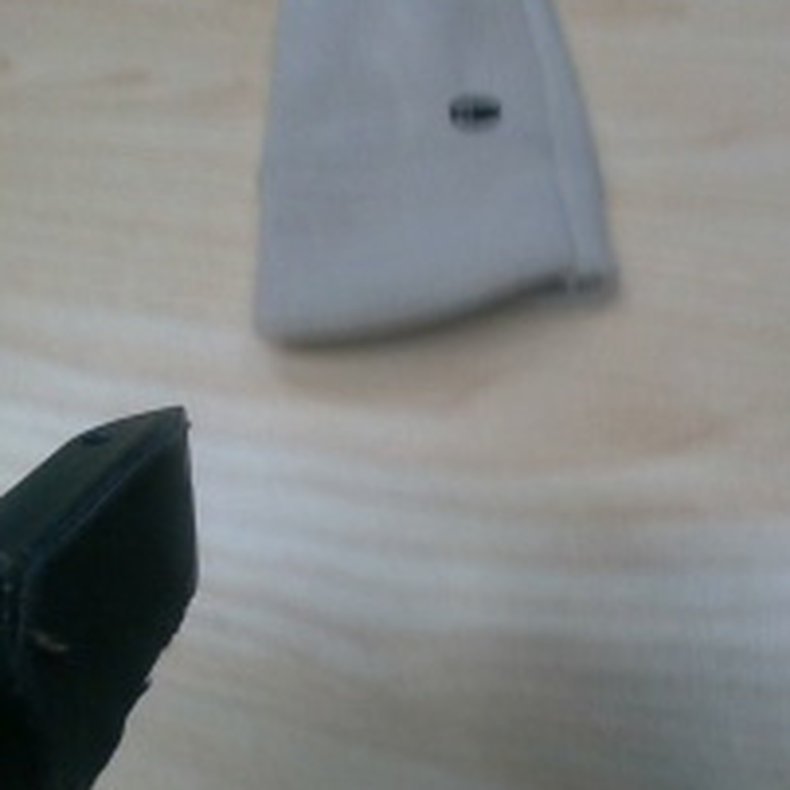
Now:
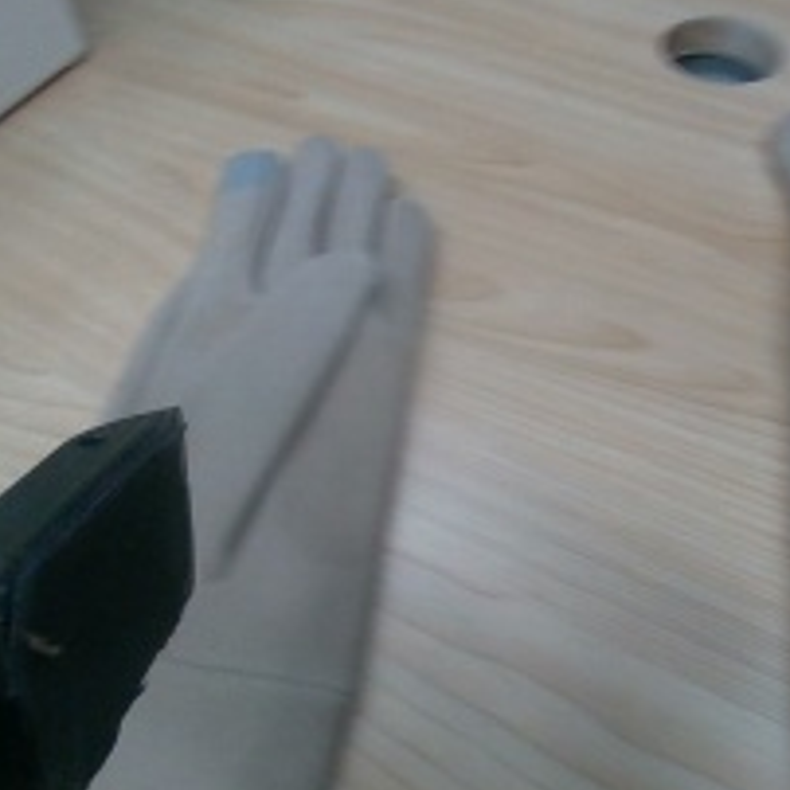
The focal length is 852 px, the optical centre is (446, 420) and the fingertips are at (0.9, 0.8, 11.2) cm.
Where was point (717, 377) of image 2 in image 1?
[215, 87]
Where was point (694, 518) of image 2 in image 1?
[179, 192]
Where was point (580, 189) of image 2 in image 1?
out of view
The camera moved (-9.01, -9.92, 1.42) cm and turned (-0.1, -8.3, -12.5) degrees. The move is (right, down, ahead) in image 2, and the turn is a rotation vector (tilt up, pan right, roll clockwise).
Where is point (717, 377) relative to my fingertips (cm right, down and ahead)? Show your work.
Same point in image 1: (215, 87)
Lens distortion: small
Without the rotation = (215, 87) rotated by (0.1, 8.3, 12.5) degrees = (417, 65)
Disparity in y = 65 - 377 = -312 px
Pixels from centre = 65 - 420 = -355 px
Depth = (focal length × move down - pixels from centre × move ahead) / disparity = (852 × (-9.92) - (-355) × 1.42) / (-312) = (-8451.84 - (-504.1)) / (-312) = -7947.74 / (-312) = 25.5 cm
Right of the camera = (x - centre x) × depth / focal length = (717 - 446) × 25.5 / 852 = 8.1 cm
Down from the camera = (y - centre y) × depth / focal length = (377 - 420) × 25.5 / 852 = -1.3 cm
Offset = (right, down, depth) - fingertips = (8.1, -1.3, 25.5) - (0.9, 0.8, 11.2) = (7.2, -2.1, 14.3) cm
Would closing now pinch that exact spot? no
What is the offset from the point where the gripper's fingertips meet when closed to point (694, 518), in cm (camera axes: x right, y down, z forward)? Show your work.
Same point in image 1: (179, 192)
Lens distortion: small
Without the rotation = (179, 192) rotated by (0.1, 8.3, 12.5) degrees = (362, 159)
Disparity in y = 159 - 518 = -359 px
Pixels from centre = 159 - 420 = -261 px
Depth = (focal length × move down - pixels from centre × move ahead) / disparity = (852 × (-9.92) - (-261) × 1.42) / (-359) = (-8451.84 - (-370.62)) / (-359) = -8081.22 / (-359) = 22.5 cm
Right of the camera = (x - centre x) × depth / focal length = (694 - 446) × 22.5 / 852 = 6.5 cm
Down from the camera = (y - centre y) × depth / focal length = (518 - 420) × 22.5 / 852 = 2.6 cm
Offset = (right, down, depth) - fingertips = (6.5, 2.6, 22.5) - (0.9, 0.8, 11.2) = (5.6, 1.8, 11.3) cm
Would closing now pinch that exact spot? no
